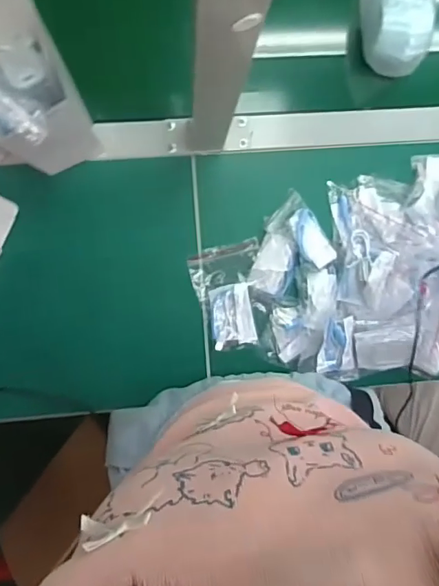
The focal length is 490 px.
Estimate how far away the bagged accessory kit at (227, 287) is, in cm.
58.7
